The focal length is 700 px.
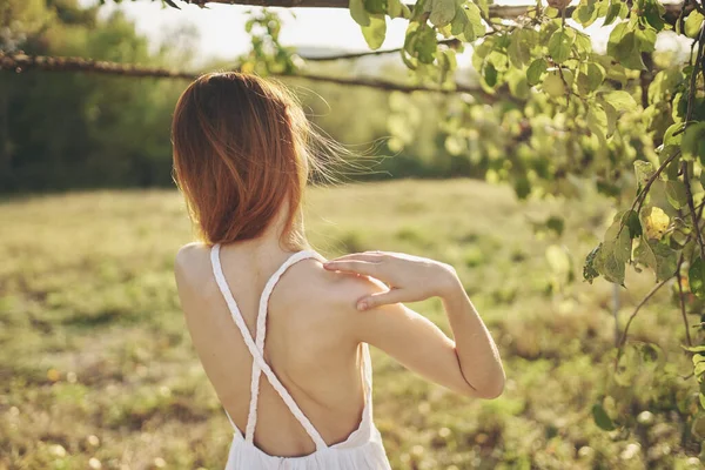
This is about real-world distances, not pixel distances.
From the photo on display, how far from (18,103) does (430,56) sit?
29.9m

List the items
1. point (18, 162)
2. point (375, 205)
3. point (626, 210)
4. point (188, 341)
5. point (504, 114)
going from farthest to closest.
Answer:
point (18, 162)
point (375, 205)
point (188, 341)
point (504, 114)
point (626, 210)

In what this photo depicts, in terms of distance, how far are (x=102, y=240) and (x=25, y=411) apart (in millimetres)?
6835

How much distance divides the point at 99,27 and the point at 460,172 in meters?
15.0

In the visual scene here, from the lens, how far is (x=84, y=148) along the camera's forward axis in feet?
97.9

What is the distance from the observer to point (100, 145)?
29953 millimetres

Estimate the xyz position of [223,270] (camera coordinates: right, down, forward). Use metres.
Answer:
(-0.29, 0.08, 1.55)

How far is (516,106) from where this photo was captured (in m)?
2.97

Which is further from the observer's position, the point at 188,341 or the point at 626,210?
the point at 188,341

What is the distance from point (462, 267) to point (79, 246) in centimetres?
554

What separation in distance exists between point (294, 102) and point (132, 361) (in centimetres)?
441

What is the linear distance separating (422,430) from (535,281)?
3.91 m

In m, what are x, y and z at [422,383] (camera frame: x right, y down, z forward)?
(0.49, 1.03, 4.87)

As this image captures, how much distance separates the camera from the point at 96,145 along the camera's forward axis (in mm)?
29953

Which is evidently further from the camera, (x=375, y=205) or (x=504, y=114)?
(x=375, y=205)

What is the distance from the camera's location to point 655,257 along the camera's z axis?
4.19 ft

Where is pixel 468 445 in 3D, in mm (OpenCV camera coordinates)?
(642, 1170, 3879)

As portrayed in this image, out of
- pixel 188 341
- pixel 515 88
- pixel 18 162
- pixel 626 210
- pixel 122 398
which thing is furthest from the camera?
pixel 18 162

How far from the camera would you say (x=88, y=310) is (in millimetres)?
6848

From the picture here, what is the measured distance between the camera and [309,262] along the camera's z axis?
4.88ft

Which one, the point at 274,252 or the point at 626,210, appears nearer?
the point at 626,210

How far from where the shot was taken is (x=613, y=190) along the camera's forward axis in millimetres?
2635

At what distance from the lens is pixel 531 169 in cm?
306
